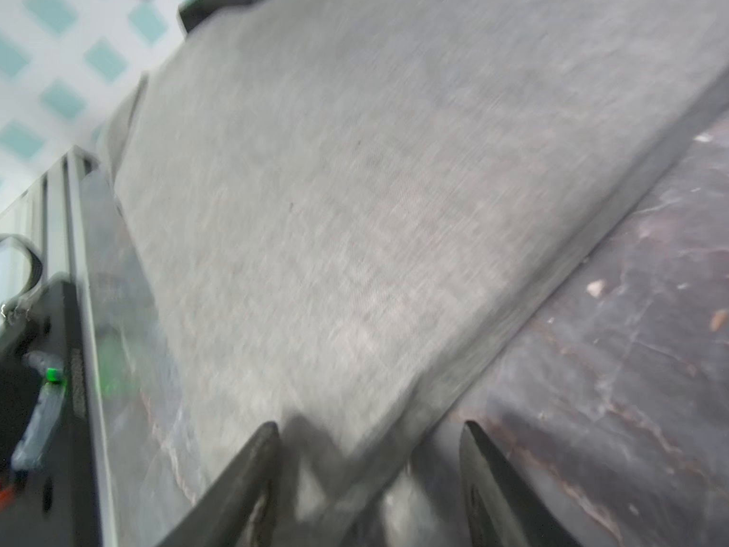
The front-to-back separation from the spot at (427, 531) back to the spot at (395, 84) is three centimetres.
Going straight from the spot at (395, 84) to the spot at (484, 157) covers five centimetres.
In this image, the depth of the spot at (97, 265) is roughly twenty-five centimetres.
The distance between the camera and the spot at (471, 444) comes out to nine centimetres.
